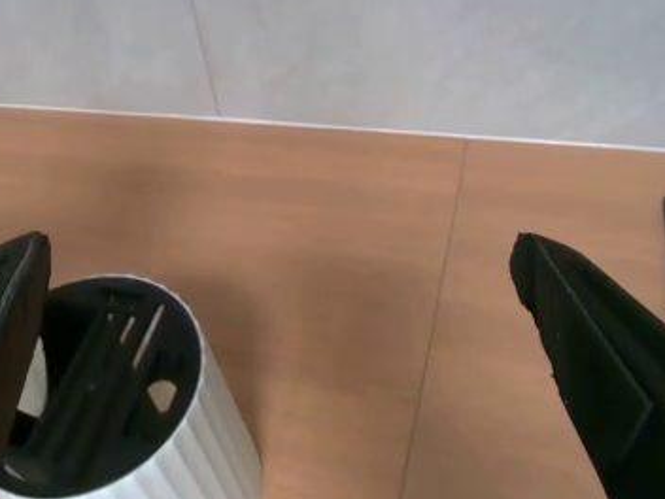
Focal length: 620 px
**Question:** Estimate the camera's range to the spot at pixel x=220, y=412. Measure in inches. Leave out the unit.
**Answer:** 14.1

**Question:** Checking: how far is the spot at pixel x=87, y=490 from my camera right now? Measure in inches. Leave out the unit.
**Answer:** 11.4

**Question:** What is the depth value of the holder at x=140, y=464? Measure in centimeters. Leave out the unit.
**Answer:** 29.7

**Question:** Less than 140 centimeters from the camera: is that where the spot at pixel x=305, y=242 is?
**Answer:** Yes

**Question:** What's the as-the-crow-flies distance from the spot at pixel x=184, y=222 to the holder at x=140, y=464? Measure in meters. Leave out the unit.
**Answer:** 0.464

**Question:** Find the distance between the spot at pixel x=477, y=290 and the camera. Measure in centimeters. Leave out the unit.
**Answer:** 63.5

